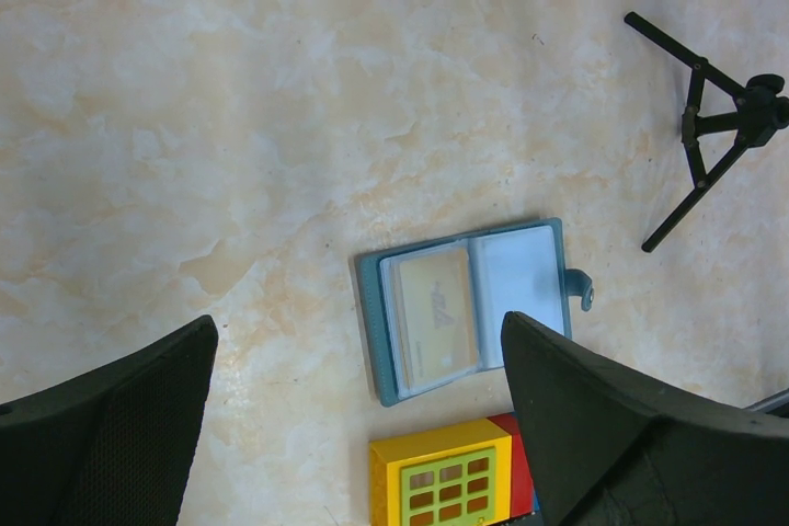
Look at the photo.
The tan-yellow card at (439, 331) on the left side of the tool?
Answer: no
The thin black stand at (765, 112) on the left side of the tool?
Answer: no
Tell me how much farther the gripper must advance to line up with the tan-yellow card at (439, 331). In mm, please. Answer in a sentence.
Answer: Along the gripper's pointing direction, the tan-yellow card at (439, 331) lies ahead of the fingertips by 92 mm.
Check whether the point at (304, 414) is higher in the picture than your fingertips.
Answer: No.
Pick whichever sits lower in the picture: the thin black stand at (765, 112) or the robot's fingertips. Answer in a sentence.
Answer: In the picture, the robot's fingertips appear lower than the thin black stand at (765, 112).
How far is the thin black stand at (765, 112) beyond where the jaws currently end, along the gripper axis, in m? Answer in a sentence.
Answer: The gripper's remaining advance to be level with the thin black stand at (765, 112) is 0.22 m.
